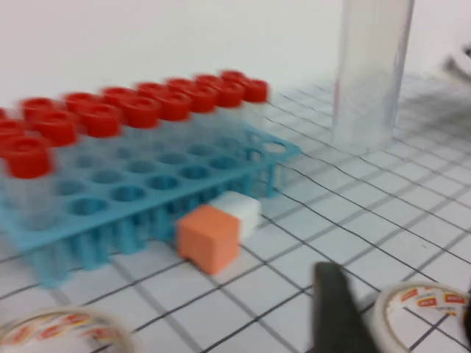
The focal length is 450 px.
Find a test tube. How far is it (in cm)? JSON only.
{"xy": [26, 154], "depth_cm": 26.6}
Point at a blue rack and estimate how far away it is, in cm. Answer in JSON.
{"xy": [112, 209], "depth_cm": 32.4}
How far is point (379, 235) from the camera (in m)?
0.415
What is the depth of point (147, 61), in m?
0.592
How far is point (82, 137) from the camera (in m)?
0.336
